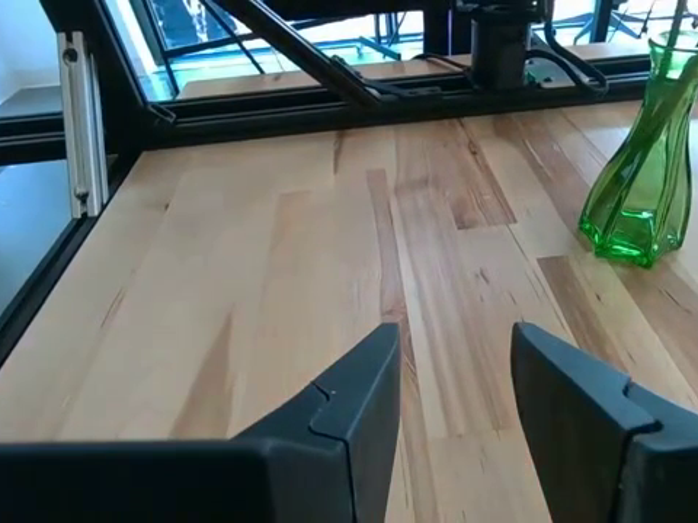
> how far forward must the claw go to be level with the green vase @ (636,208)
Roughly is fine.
Something like 0.18 metres.
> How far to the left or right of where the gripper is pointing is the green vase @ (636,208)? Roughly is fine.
That's 0.12 metres to the right.
